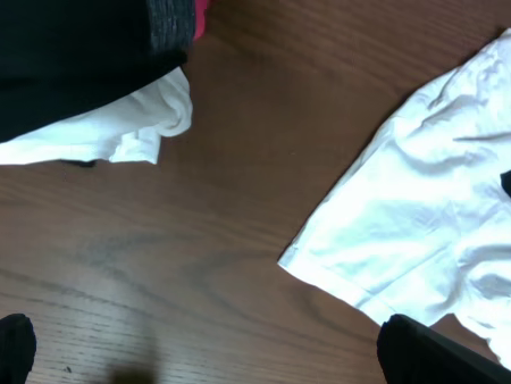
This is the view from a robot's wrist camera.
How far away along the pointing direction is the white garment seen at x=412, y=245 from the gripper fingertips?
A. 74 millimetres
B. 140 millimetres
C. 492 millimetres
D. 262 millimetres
D
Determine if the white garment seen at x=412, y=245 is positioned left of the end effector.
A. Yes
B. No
B
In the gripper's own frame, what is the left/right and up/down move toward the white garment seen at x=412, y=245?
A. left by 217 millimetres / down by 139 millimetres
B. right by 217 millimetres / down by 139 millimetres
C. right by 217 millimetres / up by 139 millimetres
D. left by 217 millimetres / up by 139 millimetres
B
